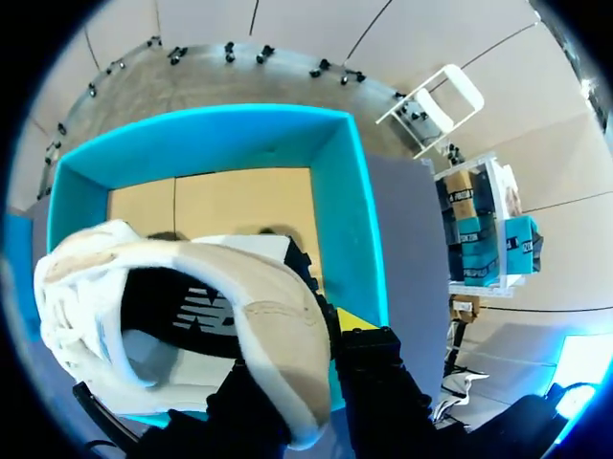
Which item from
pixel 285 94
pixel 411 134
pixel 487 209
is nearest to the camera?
pixel 487 209

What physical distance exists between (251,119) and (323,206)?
0.147 m

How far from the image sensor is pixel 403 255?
0.362 m

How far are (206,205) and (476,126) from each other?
2.238 meters

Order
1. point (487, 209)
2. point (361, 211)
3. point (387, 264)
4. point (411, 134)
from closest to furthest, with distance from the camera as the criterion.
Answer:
1. point (361, 211)
2. point (387, 264)
3. point (487, 209)
4. point (411, 134)

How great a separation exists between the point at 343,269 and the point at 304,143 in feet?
0.526

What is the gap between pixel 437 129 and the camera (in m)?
1.723

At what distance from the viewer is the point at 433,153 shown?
1656mm

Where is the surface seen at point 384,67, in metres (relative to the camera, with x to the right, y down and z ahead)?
(0.550, -1.426, 1.200)

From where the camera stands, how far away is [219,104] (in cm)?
100.3

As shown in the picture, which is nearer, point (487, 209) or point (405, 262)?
point (405, 262)

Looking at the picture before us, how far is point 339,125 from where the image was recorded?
19.8cm

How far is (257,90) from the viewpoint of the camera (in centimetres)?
110.4

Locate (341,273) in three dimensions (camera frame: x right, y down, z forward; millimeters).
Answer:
(27, 47, 242)

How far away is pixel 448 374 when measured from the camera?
973mm

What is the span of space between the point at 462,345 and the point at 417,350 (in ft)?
5.615

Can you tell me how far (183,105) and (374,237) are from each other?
1492 millimetres

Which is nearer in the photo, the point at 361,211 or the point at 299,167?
the point at 361,211

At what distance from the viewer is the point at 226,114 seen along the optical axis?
0.147 meters

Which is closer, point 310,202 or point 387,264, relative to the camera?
point 310,202

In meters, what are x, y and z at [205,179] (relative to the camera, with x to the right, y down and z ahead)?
(-0.165, -0.081, 0.251)

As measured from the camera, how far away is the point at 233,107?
145 mm

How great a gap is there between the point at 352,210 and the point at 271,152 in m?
0.132
